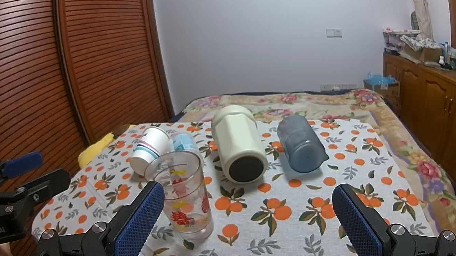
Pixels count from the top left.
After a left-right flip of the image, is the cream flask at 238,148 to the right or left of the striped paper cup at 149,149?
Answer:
Left
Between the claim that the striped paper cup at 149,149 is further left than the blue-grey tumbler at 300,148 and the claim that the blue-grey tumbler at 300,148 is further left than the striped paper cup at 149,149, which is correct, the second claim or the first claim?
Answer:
The first claim
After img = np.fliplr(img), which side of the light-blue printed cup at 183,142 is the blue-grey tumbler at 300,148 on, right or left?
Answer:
Left
